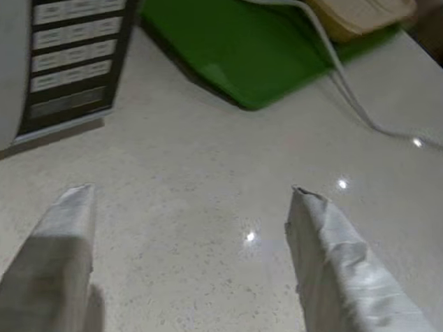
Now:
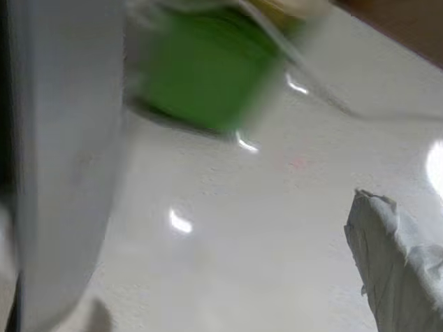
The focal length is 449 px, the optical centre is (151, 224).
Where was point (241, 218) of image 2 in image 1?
[233, 168]
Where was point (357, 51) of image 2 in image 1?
[412, 81]
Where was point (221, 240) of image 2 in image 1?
[208, 177]
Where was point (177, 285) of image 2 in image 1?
[159, 192]
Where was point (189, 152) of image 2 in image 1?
[216, 110]
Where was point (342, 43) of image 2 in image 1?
[401, 71]
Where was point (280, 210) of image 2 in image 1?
[269, 174]
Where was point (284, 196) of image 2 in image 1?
[278, 166]
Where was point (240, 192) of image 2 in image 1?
[242, 151]
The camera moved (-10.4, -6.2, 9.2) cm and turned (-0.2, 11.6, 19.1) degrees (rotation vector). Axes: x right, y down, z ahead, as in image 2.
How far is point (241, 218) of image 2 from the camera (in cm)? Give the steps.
In image 1: (233, 168)
Lens distortion: small
With the camera's turn undone = (233, 168) rotated by (0.2, -11.6, -19.1) degrees = (120, 159)
Shift in x = 120 − 241 = -121 px
Pixels from centre = 120 − 151 = -31 px
Depth = (focal length × move right − pixels from centre × move ahead) / shift = (449 × (-10.4) − (-31) × 9.2) / (-121) = (-4669.6 − (-285.2)) / (-121) = -4384.4 / (-121) = 36.2 cm
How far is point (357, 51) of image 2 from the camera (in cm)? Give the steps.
In image 1: (412, 81)
Lens distortion: too large to triangulate
Estimated depth ≈ 51.9 cm
